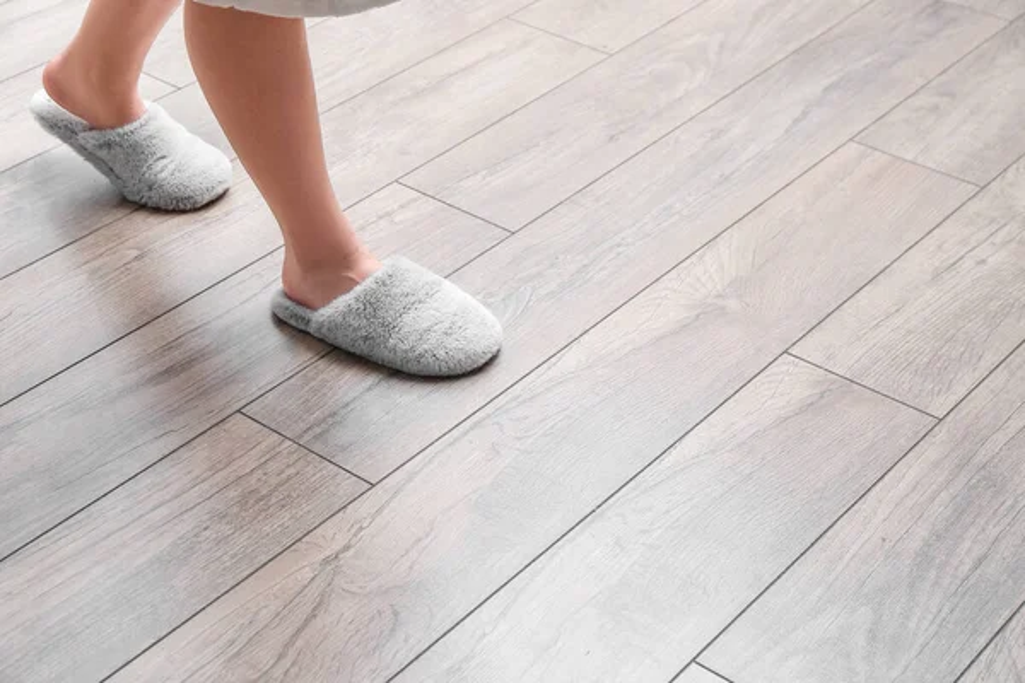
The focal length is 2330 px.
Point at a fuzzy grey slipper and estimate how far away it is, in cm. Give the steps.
Location: (404, 321)
Endpoints: (274, 304), (501, 335)
Size in pixels = sqrt((501 - 274)^2 + (335 - 304)^2) = 229 px
Actual size ≈ 24.0 cm
Depth = focal length * actual size / size in pixels = 2330 * 24.0 / 229 = 244.2 cm
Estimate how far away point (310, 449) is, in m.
2.330
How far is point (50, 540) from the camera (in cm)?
223.1
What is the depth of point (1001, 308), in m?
2.499
